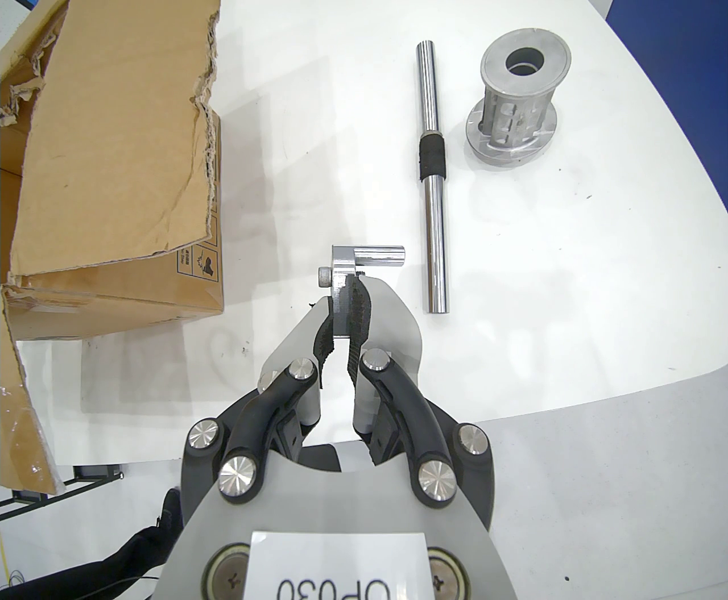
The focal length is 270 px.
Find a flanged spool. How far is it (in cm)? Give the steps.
Pixel: (518, 109)
Endpoints: (501, 167), (533, 27)
Size in pixels = √((533 - 501)² + (167 - 27)²) = 144 px
Physical size ≈ 8.0 cm
Depth = focal length × physical size / size in pixels = 270 × 8.0 / 144 = 15.0 cm
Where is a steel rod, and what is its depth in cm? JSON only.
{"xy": [431, 169], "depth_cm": 19.7}
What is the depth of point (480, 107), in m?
0.186
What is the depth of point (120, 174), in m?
0.139
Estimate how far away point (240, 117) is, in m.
0.305
